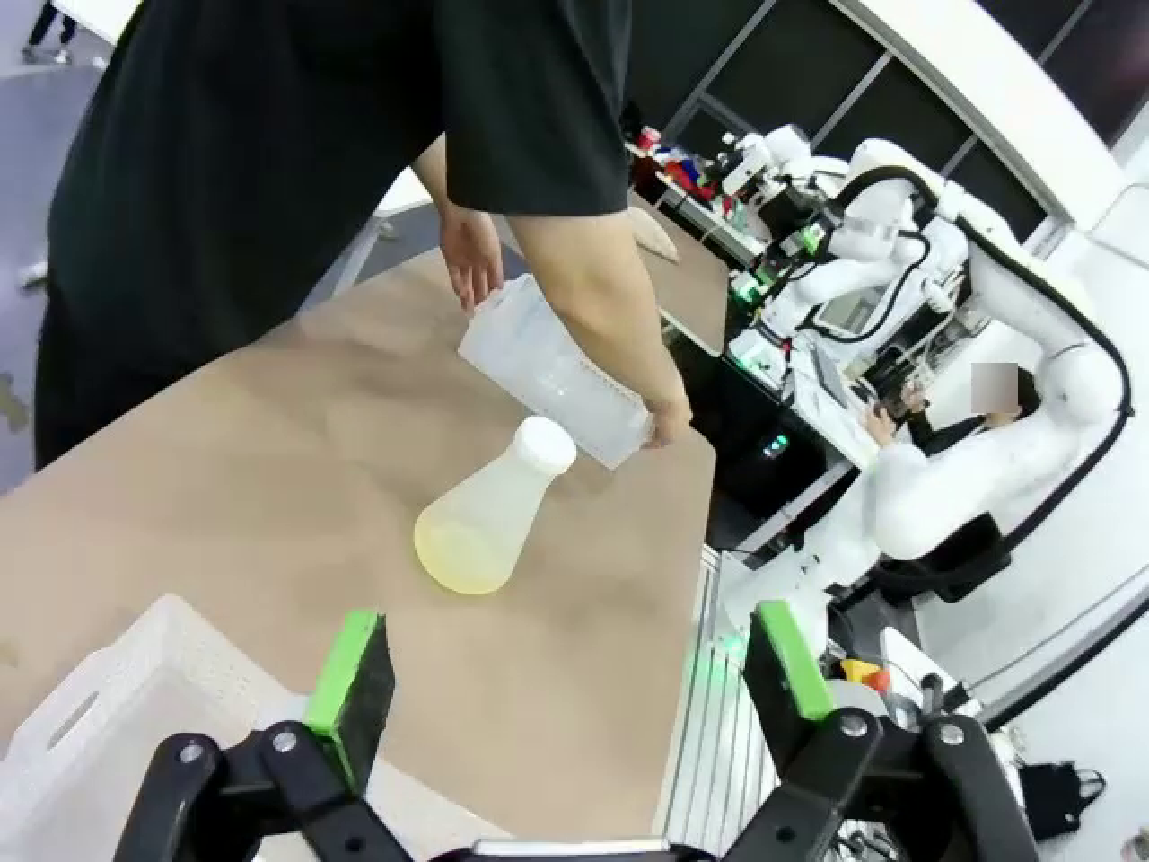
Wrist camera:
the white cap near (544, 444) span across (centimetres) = 5.1
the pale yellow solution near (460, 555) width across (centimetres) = 9.3
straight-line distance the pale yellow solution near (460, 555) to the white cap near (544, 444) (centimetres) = 13.4
